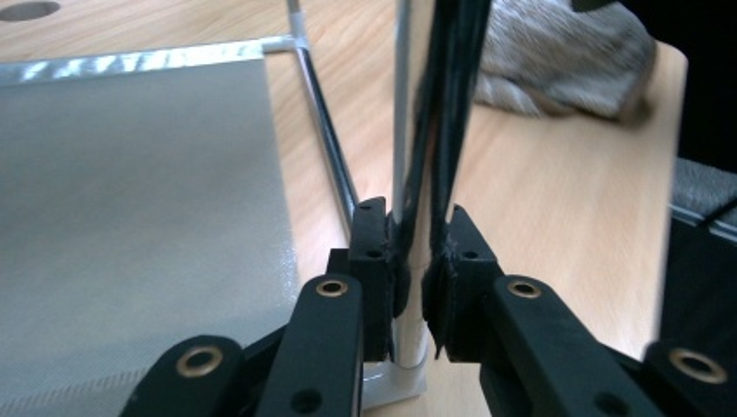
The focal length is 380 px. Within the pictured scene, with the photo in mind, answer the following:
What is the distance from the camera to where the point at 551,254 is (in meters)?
0.166

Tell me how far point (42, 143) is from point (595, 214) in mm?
301

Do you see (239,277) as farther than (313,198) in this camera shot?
No

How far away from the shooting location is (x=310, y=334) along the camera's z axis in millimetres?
60

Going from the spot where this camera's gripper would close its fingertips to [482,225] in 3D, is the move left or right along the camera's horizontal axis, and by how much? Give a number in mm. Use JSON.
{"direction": "right", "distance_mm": 43}

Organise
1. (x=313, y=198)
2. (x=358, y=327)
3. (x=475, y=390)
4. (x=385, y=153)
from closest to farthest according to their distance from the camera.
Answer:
(x=358, y=327) < (x=475, y=390) < (x=313, y=198) < (x=385, y=153)

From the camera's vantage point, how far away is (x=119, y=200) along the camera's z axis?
0.605 feet

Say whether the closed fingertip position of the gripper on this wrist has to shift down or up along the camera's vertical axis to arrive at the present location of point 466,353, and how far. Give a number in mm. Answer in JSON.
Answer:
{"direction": "down", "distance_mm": 23}

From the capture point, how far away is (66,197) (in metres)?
0.186

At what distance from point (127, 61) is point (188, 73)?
5.4cm

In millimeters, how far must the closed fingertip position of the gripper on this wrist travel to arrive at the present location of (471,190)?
92

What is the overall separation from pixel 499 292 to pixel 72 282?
16.8 centimetres

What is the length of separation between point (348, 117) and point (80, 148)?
0.504ft

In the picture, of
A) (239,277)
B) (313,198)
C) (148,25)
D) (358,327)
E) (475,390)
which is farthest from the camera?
(148,25)

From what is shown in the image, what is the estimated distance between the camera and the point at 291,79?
0.266 metres

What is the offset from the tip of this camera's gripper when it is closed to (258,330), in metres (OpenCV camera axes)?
(-0.050, 0.037, 0.023)

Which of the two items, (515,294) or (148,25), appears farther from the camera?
(148,25)

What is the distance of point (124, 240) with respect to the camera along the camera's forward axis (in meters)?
0.168

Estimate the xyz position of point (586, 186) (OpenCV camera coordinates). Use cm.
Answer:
(11.3, -1.2, 19.5)

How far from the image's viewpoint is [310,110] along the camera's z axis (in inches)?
9.43

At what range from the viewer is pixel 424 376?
11.7cm

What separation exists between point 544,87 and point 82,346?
26.9 centimetres

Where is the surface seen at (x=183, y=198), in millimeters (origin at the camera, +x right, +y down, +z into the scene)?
(-92, -5, 186)

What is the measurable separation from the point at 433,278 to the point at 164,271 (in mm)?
124

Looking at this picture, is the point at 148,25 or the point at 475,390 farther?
the point at 148,25

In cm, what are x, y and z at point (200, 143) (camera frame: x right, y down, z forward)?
(-9.6, -3.8, 21.5)

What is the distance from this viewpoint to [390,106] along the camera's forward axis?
0.244m
